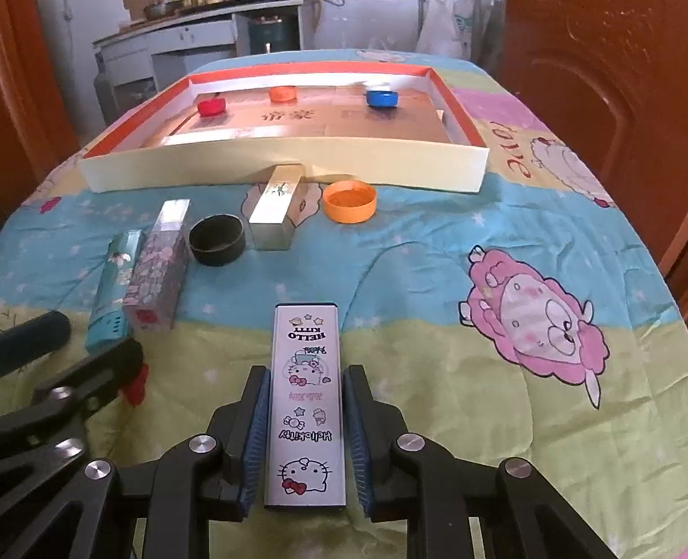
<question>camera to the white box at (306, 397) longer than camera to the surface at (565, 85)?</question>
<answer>Nope.</answer>
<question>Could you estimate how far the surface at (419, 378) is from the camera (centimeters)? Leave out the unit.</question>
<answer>13.0</answer>
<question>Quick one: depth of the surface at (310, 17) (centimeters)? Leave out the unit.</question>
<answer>143.5</answer>
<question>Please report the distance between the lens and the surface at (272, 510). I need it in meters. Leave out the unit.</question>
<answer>0.094</answer>
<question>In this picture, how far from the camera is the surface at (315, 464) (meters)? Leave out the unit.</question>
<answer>0.099</answer>
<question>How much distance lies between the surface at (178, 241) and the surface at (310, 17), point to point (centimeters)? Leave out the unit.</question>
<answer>183.6</answer>
